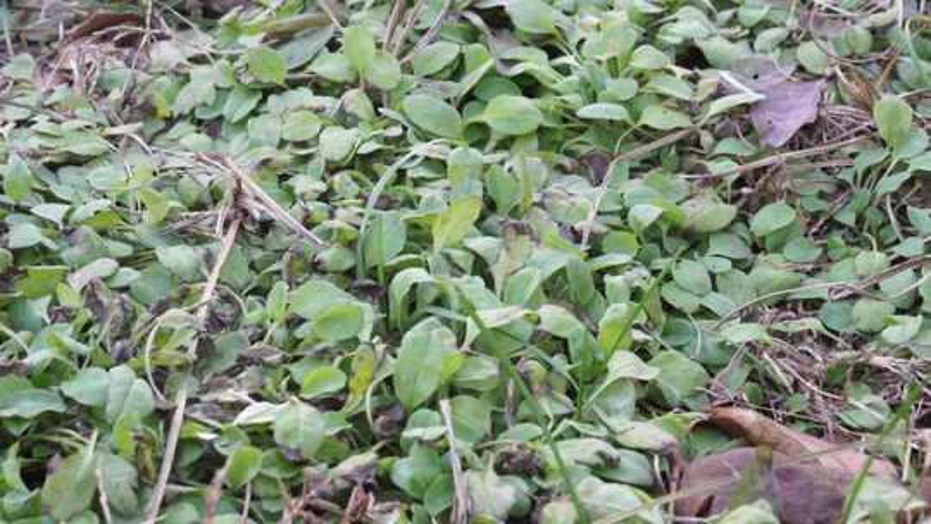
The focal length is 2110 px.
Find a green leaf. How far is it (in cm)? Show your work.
Position in the image: (421, 364)
Endpoints: (404, 405), (437, 326)
Apparent span = sqrt((437 - 404)**2 + (405 - 326)**2) = 86 px
Real span ~ 2.3 cm
Depth = focal length * real span / apparent span = 2110 * 2.3 / 86 = 56.4 cm
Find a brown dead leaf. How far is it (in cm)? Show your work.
Position in the image: (793, 442)
Endpoints: (709, 414), (895, 474)
Apparent span = sqrt((895 - 709)**2 + (474 - 414)**2) = 195 px
Real span ~ 5.4 cm
Depth = focal length * real span / apparent span = 2110 * 5.4 / 195 = 58.4 cm
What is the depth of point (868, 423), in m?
0.592
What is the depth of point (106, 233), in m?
0.644
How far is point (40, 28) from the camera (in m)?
0.768
